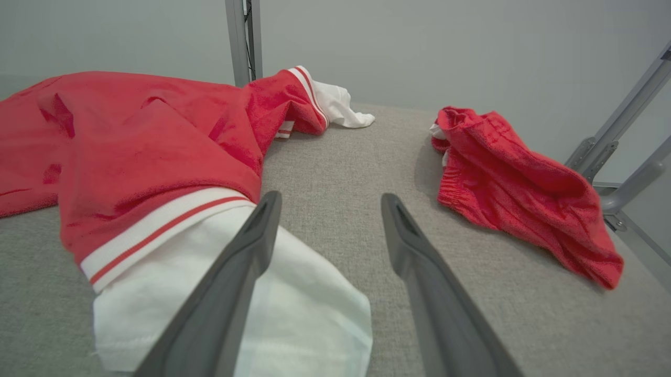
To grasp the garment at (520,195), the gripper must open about 6.1 centimeters.
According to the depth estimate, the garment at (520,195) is 18.5 centimeters from the camera.
